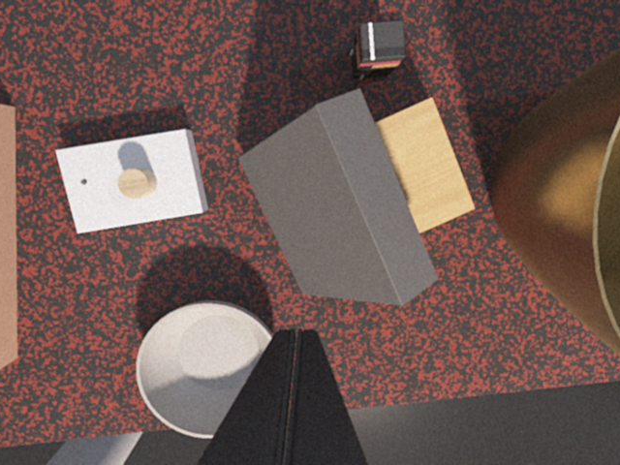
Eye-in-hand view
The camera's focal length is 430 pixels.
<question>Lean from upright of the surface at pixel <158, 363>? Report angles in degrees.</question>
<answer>34°</answer>
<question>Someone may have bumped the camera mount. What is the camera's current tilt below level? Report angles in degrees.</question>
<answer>81°</answer>
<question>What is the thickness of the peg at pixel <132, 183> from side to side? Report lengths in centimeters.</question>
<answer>2 centimeters</answer>
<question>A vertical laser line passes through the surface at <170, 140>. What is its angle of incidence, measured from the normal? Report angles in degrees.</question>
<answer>0°</answer>
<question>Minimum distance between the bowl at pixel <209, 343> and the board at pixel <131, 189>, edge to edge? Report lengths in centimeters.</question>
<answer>6 centimeters</answer>
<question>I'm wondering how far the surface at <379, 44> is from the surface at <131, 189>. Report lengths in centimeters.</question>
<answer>17 centimeters</answer>
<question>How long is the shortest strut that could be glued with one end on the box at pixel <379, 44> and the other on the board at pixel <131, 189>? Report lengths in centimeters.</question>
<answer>11 centimeters</answer>
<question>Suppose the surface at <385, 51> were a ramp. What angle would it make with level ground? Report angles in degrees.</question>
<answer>2°</answer>
